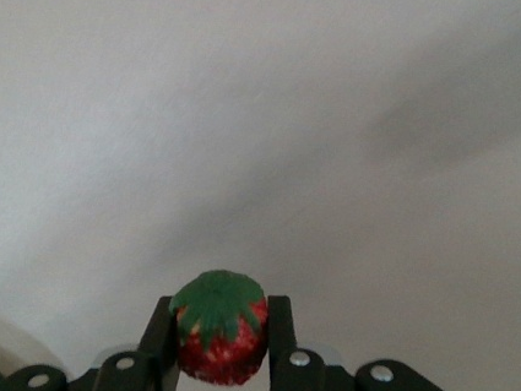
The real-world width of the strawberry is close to 27 mm.
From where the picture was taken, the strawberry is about 137 mm away.
